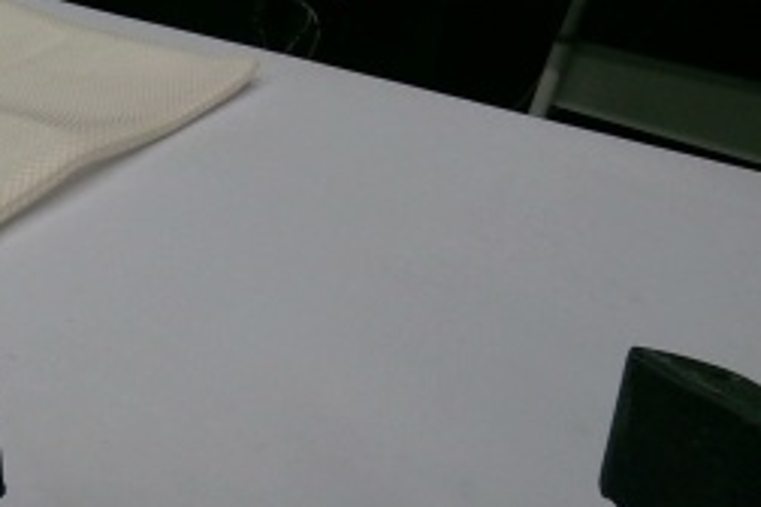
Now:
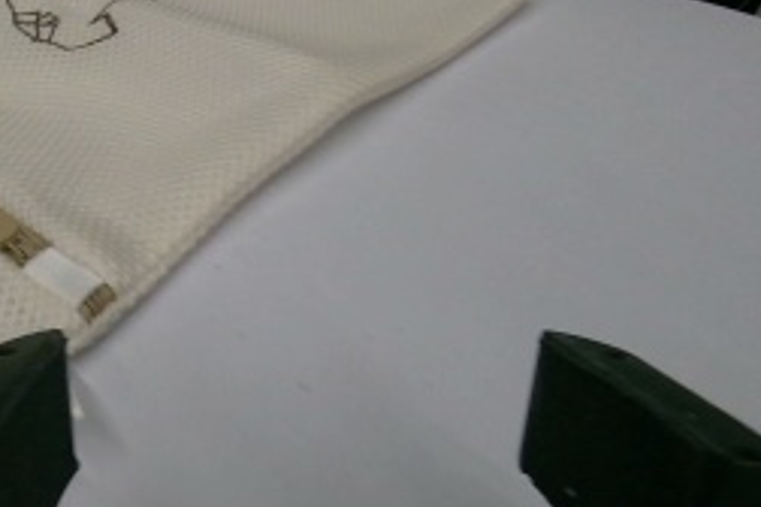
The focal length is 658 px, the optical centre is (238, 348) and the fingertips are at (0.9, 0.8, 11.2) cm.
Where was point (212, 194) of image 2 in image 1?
out of view
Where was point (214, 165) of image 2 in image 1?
out of view
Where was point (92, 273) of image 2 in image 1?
out of view
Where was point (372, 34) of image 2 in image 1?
[116, 111]
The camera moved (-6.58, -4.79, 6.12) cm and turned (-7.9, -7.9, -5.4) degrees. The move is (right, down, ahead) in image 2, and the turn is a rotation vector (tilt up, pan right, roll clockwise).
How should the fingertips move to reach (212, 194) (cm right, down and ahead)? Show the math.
Same point in image 1: out of view, so can't triangulate
Depth by eye ≈ 22.0 cm
Right of the camera = (x − centre x) × depth ÷ focal length = (212 − 238) × 22.0 ÷ 658 = -0.9 cm
Down from the camera = (y − centre y) × depth ÷ focal length = (194 − 348) × 22.0 ÷ 658 = -5.1 cm
From the fingertips = (right, down, depth) − fingertips = (-0.9, -5.1, 22.0) − (0.9, 0.8, 11.2) = (-1.8, -5.9, 10.8) cm
Would closing now pinch that exact spot? no
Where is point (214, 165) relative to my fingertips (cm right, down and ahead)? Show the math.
Same point in image 1: out of view, so can't triangulate
Depth by eye ≈ 23.0 cm
Right of the camera = (x − centre x) × depth ÷ focal length = (214 − 238) × 23.0 ÷ 658 = -0.8 cm
Down from the camera = (y − centre y) × depth ÷ focal length = (165 − 348) × 23.0 ÷ 658 = -6.4 cm
From the fingertips = (right, down, depth) − fingertips = (-0.8, -6.4, 23.0) − (0.9, 0.8, 11.2) = (-1.7, -7.2, 11.8) cm
Would closing now pinch that exact spot? no
